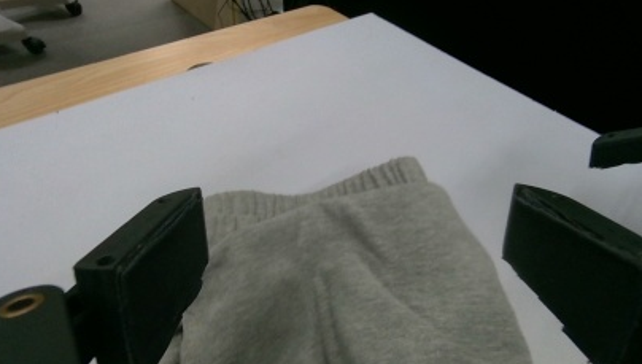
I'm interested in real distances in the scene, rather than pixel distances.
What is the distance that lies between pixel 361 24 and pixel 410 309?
1.328 ft

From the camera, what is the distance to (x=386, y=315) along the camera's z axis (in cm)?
14.1

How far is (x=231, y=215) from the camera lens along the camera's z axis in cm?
17.5

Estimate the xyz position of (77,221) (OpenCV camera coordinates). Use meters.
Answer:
(-0.156, 0.025, 0.217)

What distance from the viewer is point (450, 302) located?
14.2 cm

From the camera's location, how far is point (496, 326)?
136 mm

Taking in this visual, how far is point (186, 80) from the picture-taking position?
1.075ft

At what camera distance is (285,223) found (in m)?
0.152

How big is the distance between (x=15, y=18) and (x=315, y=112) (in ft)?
6.075

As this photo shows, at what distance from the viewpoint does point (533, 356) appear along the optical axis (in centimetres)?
19.5

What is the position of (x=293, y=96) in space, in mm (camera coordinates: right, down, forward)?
(-27, -83, 331)

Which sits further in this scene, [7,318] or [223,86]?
[223,86]

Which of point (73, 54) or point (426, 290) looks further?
point (73, 54)

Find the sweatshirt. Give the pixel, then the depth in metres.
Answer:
(356, 277), 0.156 metres

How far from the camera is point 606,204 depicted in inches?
11.11

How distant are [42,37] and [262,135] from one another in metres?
1.651

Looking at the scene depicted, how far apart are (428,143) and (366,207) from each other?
0.548 feet

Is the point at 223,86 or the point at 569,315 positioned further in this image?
the point at 223,86
